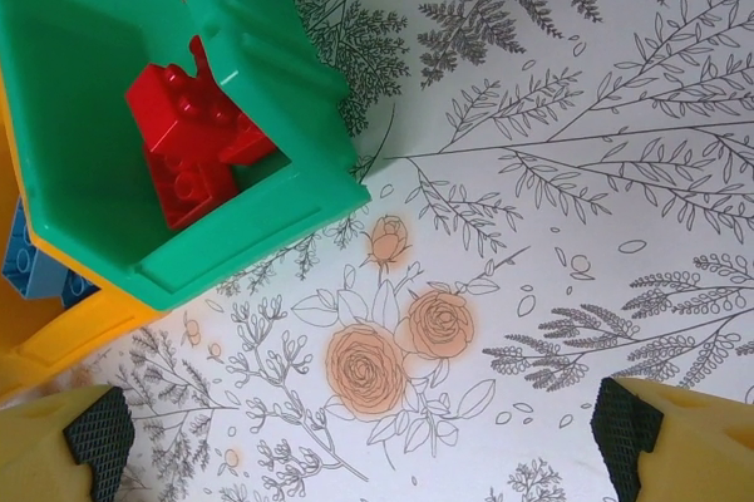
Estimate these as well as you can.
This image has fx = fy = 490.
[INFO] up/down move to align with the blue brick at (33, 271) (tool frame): 59 mm down
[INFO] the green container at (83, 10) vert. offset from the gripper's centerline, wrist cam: 63 mm up
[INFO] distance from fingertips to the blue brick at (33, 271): 229 mm
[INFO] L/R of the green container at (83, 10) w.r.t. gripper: left
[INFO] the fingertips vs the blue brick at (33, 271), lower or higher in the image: lower
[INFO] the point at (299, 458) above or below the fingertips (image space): below
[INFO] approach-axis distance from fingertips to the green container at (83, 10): 210 mm
